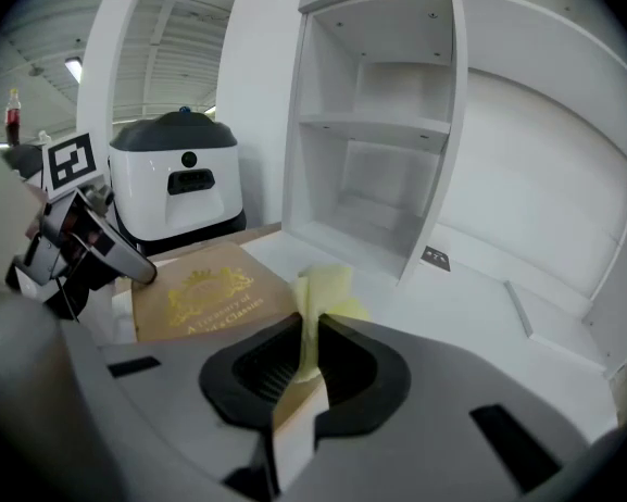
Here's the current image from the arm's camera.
Tell me how far it is between the yellow cloth @ (323, 290) and point (172, 154). Reply in plain English. Answer: A string stretched from the yellow cloth @ (323, 290) to point (172, 154) would measure 602 millimeters.
What's the distance to the yellow cloth @ (323, 290) from the camera position? Reply in plain English. Answer: The camera sees the yellow cloth @ (323, 290) at a depth of 108 millimeters.
The book @ (199, 295) is how far from point (393, 258)? Reply in plain English. Answer: Measured point to point, point (393, 258) and the book @ (199, 295) are 341 millimeters apart.
What's the depth of point (393, 258) in this frame? Reply in plain English. Answer: Point (393, 258) is at a depth of 327 millimeters.
Depth estimate for point (412, 295), please. Reply in plain English. Answer: Point (412, 295) appears at a camera distance of 253 millimeters.
Estimate the true distance between point (462, 246) and point (328, 372). Reply in plain English. Answer: The estimated distance from point (328, 372) to point (462, 246) is 473 millimeters.
farther from camera: the book @ (199, 295) than point (462, 246)? Answer: no
Depth of point (172, 154) from the viewer? Reply in plain English. Answer: Point (172, 154) appears at a camera distance of 359 millimeters.
